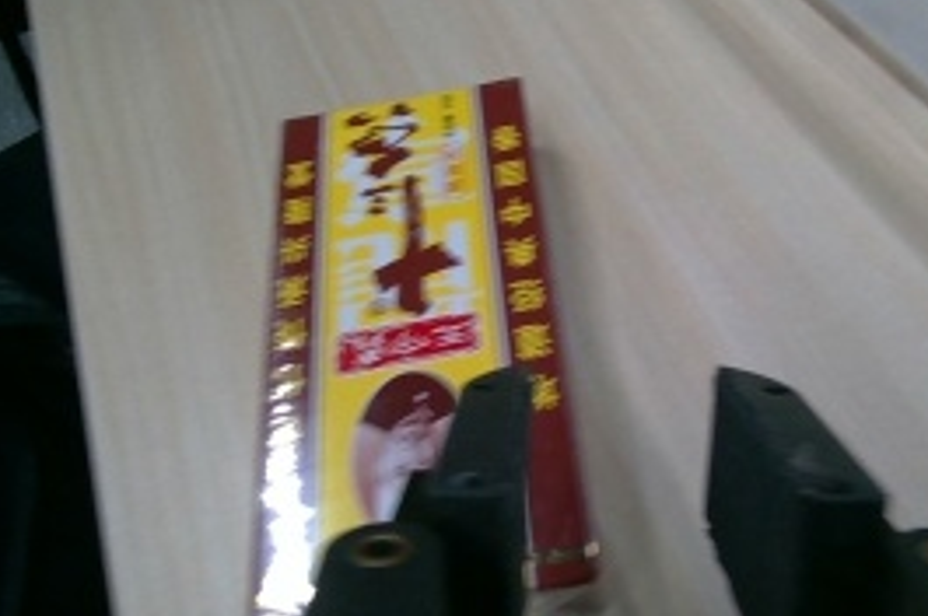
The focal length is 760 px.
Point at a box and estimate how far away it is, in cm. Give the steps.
Pixel: (414, 306)
Opposite edges: (266, 369), (558, 332)
Size in the image = √((558 - 266)² + (369 - 332)²) = 294 px
Physical size ≈ 5.7 cm
Depth = focal length × physical size / size in the image = 760 × 5.7 / 294 = 14.7 cm
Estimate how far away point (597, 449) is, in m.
0.157
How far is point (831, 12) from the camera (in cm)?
20.7
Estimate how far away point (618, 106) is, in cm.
20.4
